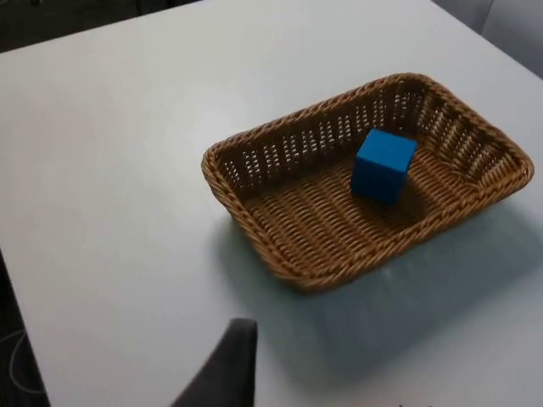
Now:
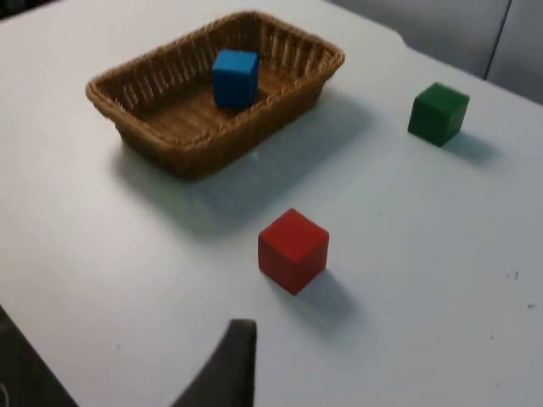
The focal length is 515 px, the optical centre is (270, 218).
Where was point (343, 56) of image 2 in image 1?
[531, 171]
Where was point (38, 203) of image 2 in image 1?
[123, 289]
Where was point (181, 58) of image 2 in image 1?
[321, 124]
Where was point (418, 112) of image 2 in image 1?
out of view
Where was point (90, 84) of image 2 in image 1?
[209, 154]
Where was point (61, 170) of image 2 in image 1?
[157, 244]
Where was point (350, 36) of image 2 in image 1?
[534, 114]
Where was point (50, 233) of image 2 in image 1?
[128, 337]
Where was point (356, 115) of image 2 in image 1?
[528, 241]
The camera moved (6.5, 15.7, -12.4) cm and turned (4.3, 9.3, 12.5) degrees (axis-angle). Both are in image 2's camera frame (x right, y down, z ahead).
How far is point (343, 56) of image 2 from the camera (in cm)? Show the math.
Match in image 1: (531, 171)
Lens distortion: small
Without the rotation = (531, 171) rotated by (-4.3, -9.3, -12.5) degrees = (421, 169)
Shift in y = 169 - 56 = 113 px
Pixels from centre = 169 - 218 = -49 px
Depth = (focal length * move down - pixels from centre * move ahead) / shift = (515 * 15.7 - (-49) * (-12.4)) / 113 = (8085.5 - 607.6) / 113 = 7477.9 / 113 = 66.2 cm
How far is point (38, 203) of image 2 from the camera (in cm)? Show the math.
Match in image 1: (123, 289)
Lens distortion: small
Without the rotation = (123, 289) rotated by (-4.3, -9.3, -12.5) degrees = (50, 376)
Shift in y = 376 - 203 = 173 px
Pixels from centre = 376 - 218 = 158 px
Depth = (focal length * move down - pixels from centre * move ahead) / shift = (515 * 15.7 - 158 * (-12.4)) / 173 = (8085.5 - (-1959.2)) / 173 = 10044.7 / 173 = 58.1 cm
